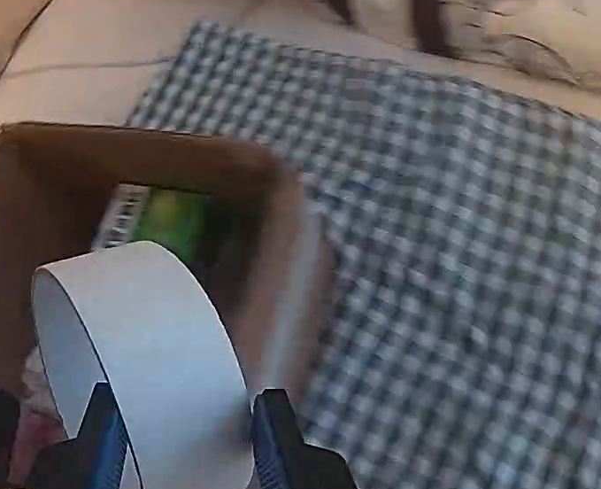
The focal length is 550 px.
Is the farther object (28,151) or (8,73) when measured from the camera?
(8,73)

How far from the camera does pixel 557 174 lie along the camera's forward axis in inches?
14.36

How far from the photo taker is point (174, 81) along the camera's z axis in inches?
18.55

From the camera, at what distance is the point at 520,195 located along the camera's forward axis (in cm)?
36.8

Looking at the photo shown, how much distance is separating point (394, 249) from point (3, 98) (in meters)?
0.457

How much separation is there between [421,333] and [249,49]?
0.284 m

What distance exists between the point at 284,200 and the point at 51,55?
42.5 centimetres

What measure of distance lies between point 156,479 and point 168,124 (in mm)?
390

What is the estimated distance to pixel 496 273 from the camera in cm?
35.5

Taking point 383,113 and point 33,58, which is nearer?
point 383,113

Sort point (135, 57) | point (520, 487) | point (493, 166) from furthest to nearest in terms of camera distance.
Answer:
1. point (135, 57)
2. point (493, 166)
3. point (520, 487)

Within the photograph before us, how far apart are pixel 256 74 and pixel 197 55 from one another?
0.216 ft

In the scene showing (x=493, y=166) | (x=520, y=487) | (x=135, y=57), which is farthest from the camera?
(x=135, y=57)

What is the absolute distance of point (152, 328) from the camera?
11.9cm

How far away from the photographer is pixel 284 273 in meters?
0.266

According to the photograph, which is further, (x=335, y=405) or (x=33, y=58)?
(x=33, y=58)

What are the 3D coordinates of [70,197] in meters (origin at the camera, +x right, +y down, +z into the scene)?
(-0.168, -0.036, 0.376)

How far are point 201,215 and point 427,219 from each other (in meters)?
0.159

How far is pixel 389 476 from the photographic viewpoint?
12.84 inches

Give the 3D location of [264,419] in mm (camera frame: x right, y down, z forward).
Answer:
(-7, 35, 106)

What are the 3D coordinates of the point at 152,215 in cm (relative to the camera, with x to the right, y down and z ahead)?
(-9.3, -1.8, 33.7)

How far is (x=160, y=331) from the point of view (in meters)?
0.120

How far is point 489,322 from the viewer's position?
34.5 cm
